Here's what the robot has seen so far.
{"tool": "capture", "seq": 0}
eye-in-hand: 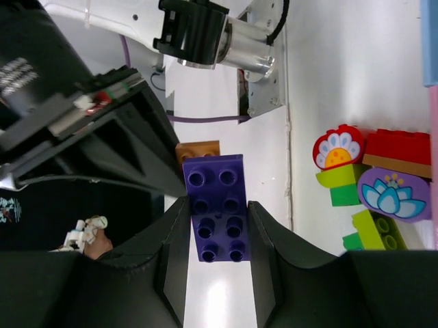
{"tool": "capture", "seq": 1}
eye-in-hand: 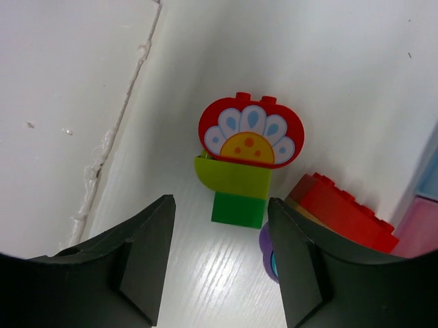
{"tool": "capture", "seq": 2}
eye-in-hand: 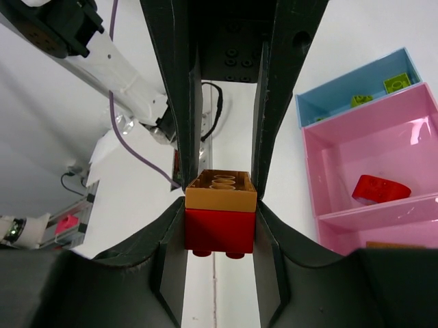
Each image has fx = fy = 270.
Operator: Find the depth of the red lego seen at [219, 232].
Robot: About 4.7 inches.
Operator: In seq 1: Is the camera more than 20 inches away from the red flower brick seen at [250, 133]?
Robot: No.
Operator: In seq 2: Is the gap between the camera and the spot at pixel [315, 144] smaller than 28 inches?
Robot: Yes.
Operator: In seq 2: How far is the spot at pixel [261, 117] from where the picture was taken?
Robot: About 5.0 inches.
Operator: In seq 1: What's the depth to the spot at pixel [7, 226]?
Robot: About 7.8 inches.
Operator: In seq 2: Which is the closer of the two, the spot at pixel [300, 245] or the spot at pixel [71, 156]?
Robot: The spot at pixel [300, 245].
